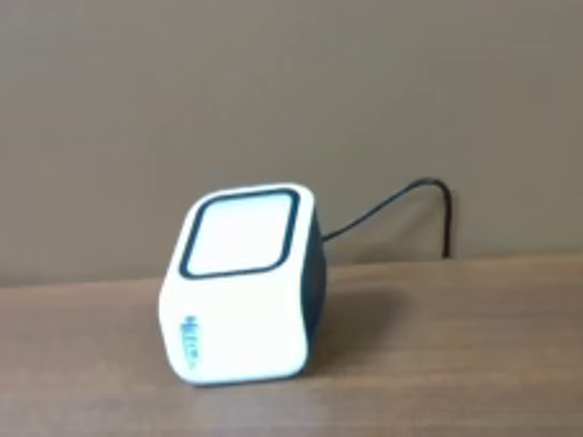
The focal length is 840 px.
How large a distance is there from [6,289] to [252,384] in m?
0.34

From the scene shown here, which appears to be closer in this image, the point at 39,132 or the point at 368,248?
the point at 368,248

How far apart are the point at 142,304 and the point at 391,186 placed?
21.5 cm

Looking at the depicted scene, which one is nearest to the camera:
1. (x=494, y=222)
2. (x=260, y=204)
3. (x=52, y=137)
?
(x=260, y=204)

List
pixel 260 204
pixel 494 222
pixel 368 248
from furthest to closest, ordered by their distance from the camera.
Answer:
pixel 368 248
pixel 494 222
pixel 260 204

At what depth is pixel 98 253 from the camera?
0.74 metres

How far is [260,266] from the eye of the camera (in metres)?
0.52

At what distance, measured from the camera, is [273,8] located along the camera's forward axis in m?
0.60

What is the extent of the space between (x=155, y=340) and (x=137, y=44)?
21.5 centimetres

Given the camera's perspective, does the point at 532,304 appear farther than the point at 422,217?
No

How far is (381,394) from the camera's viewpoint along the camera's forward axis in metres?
0.47

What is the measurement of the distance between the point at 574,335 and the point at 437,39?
8.78 inches

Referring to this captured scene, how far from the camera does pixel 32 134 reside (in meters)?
0.71

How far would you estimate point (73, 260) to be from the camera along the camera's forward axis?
0.76 m

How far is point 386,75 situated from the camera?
0.60 metres

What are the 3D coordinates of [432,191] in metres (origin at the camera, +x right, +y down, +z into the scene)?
(0.106, -0.020, 0.618)

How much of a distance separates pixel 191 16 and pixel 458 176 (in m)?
0.22

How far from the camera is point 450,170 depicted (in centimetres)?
60.8

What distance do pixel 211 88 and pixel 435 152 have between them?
17.1 cm

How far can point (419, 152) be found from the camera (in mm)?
610

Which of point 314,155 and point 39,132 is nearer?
point 314,155

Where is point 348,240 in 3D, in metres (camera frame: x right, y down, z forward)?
(0.046, 0.017, 0.660)

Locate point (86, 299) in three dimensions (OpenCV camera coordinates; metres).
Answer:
(-0.160, 0.067, 0.710)
